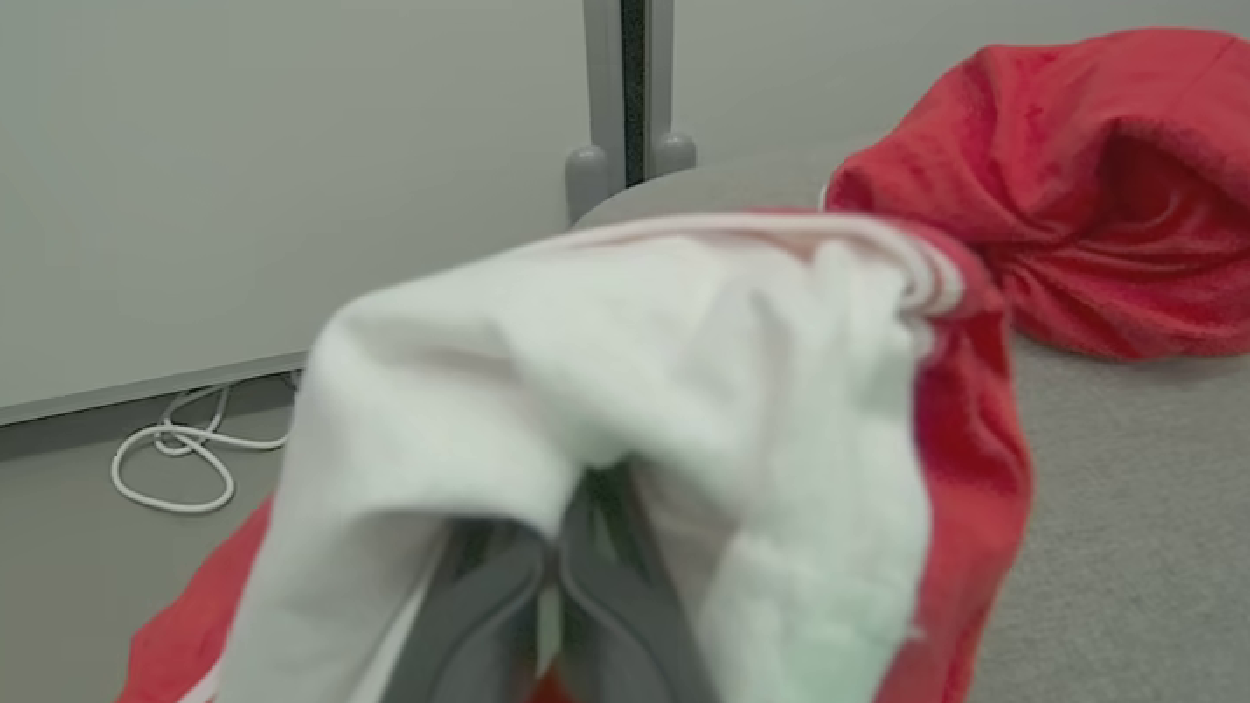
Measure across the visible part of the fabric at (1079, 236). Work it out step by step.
Real size ≈ 10.8 cm
Edges: (1068, 46), (1086, 352)
Size in pixels = √((1086 - 1068)² + (352 - 46)²) = 307 px
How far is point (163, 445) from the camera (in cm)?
85.2
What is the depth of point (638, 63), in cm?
71.6
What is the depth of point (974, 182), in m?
0.29
